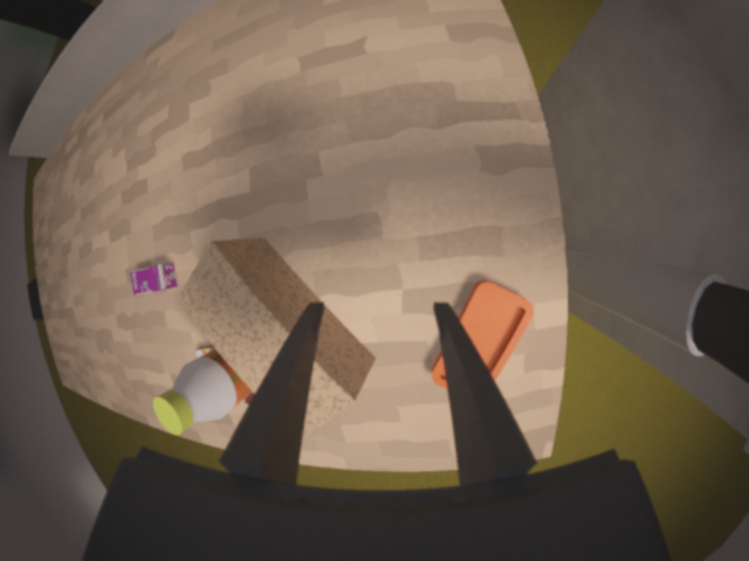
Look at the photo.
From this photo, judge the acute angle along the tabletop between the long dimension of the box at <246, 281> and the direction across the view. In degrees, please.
45
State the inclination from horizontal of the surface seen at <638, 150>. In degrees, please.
90
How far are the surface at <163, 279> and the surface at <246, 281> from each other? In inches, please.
6.6
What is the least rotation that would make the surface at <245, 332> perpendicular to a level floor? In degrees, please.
90
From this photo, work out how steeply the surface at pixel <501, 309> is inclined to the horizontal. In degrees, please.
0
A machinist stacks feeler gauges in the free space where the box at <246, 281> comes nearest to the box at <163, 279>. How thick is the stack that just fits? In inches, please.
3.4
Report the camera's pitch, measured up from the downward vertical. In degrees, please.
14
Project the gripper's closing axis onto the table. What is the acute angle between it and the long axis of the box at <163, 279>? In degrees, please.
8
